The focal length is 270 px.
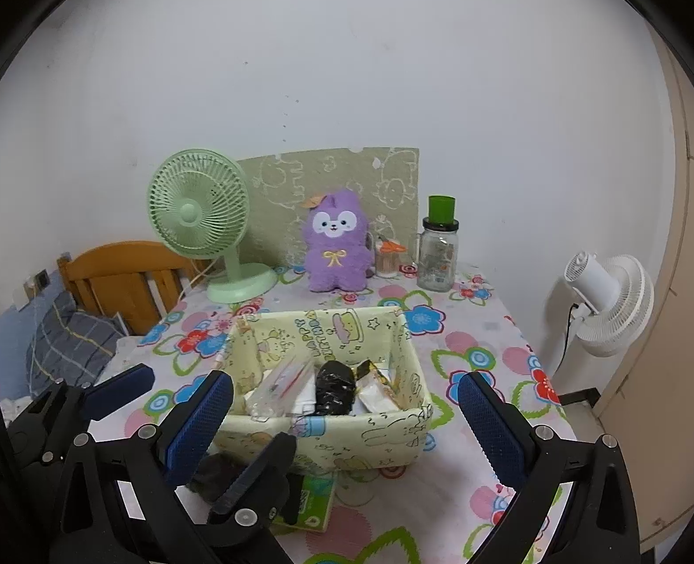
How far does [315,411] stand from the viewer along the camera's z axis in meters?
0.26

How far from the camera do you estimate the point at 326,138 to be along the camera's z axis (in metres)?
0.56

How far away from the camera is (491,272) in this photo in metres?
0.66

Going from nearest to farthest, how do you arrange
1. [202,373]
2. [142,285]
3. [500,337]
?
[202,373] < [500,337] < [142,285]

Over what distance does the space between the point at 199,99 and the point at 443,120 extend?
0.60 meters

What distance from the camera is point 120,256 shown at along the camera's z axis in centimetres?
68.9

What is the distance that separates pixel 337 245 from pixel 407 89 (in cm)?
39.2

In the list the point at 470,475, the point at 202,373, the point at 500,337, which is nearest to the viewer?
the point at 470,475

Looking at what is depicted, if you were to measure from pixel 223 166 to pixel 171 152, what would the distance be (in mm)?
359

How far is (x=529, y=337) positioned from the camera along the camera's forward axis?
28.85 inches

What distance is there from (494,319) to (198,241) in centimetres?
56.0

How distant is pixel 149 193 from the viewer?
398 mm

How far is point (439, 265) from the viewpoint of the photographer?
0.51 m

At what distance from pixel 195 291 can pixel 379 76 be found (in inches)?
26.42

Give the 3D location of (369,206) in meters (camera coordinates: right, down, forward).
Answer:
(0.052, -0.176, 0.620)

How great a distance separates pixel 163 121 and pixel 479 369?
0.92 m

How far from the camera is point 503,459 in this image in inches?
2.45

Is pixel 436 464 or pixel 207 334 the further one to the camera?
pixel 207 334

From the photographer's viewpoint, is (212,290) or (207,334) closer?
(207,334)

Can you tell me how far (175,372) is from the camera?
0.35m

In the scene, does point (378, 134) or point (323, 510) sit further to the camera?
point (378, 134)

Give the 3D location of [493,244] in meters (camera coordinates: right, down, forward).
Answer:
(0.376, -0.099, 0.624)

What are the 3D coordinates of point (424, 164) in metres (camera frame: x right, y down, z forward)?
(0.176, -0.269, 0.563)
